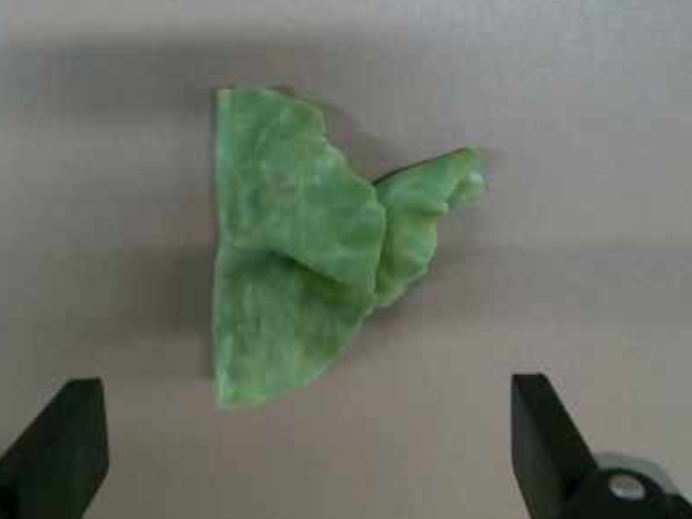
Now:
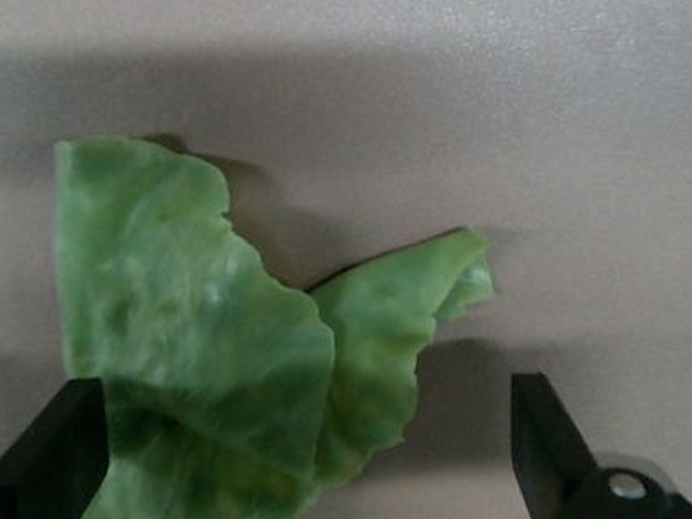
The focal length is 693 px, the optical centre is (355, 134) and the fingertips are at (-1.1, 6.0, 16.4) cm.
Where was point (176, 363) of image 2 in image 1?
[295, 221]
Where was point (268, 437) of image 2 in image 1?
[345, 268]
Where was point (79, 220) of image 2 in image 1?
[232, 137]
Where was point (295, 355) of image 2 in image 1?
[362, 221]
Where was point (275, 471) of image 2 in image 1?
[349, 288]
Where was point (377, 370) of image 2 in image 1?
[411, 230]
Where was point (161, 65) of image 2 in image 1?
[281, 43]
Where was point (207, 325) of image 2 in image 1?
[313, 199]
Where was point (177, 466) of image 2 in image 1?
[291, 285]
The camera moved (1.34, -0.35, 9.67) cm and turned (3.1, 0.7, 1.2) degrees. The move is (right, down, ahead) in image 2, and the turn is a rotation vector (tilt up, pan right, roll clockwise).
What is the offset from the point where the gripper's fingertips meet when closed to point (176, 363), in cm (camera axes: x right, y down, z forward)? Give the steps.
Same point in image 1: (295, 221)
Lens distortion: small
Without the rotation = (295, 221) rotated by (-3.1, -0.7, -1.2) degrees = (288, 261)
Parallax in x = 288 - 176 = 112 px
Pixels from centre = 288 - 355 = -67 px
Depth = (focal length × move right - pixels from centre × move ahead) / parallax = (693 × 1.34 - (-67) × 9.67) / 112 = (928.62 - (-647.89)) / 112 = 1576.51 / 112 = 14.1 cm
Right of the camera = (x - centre x) × depth / focal length = (176 - 355) × 14.1 / 693 = -3.6 cm
Down from the camera = (y - centre y) × depth / focal length = (363 - 134) × 14.1 / 693 = 4.7 cm
Offset = (right, down, depth) - fingertips = (-3.6, 4.7, 14.1) - (-1.1, 6.0, 16.4) = (-2.5, -1.3, -2.3) cm
Would the fingertips close on that exact spot? maybe
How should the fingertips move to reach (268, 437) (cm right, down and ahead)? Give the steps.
Same point in image 1: (345, 268)
Lens distortion: small
Without the rotation = (345, 268) rotated by (-3.1, -0.7, -1.2) degrees = (340, 308)
Parallax in y = 308 - 437 = -129 px
Pixels from centre = 308 - 134 = 174 px
Depth = (focal length × move down - pixels from centre × move ahead) / parallax = (693 × (-0.35) - 174 × 9.67) / (-129) = (-242.55 - 1682.58) / (-129) = -1925.13 / (-129) = 14.9 cm
Right of the camera = (x - centre x) × depth / focal length = (268 - 355) × 14.9 / 693 = -1.9 cm
Down from the camera = (y - centre y) × depth / focal length = (437 - 134) × 14.9 / 693 = 6.5 cm
Offset = (right, down, depth) - fingertips = (-1.9, 6.5, 14.9) - (-1.1, 6.0, 16.4) = (-0.8, 0.5, -1.5) cm
Would the fingertips close on that exact spot? yes
